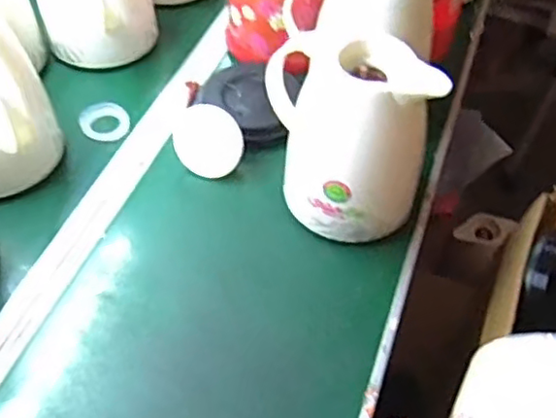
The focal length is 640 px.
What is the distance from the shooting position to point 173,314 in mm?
675

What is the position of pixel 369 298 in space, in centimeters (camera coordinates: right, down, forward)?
(9.9, 9.8, 69.3)

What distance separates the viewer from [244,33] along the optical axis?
3.022 feet

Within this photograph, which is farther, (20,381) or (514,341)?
(20,381)

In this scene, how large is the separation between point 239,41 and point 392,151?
382 millimetres

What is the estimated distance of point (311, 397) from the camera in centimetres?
62.6

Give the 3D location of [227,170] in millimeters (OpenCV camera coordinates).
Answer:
(-62, -47, 793)

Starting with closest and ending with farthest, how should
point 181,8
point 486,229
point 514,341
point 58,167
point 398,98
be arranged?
1. point 514,341
2. point 398,98
3. point 58,167
4. point 181,8
5. point 486,229

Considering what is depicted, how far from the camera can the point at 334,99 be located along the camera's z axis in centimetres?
65.2

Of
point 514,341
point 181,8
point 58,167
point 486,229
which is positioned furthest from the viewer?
point 486,229

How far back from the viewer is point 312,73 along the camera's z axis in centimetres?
69.0

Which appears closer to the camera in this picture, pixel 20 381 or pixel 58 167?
pixel 20 381

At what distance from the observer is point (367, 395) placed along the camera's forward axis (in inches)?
24.66

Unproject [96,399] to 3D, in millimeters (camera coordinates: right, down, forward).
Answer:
(-173, 181, 619)

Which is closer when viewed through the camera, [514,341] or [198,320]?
[514,341]

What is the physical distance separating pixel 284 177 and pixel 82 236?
0.800 ft

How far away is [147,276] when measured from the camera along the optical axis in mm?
705

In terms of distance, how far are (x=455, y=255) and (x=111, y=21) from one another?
105.9 centimetres

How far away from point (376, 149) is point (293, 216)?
0.153m

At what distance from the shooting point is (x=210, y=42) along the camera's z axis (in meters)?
0.991

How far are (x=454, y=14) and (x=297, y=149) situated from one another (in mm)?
401

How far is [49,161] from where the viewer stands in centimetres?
78.0

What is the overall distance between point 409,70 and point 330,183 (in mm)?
140
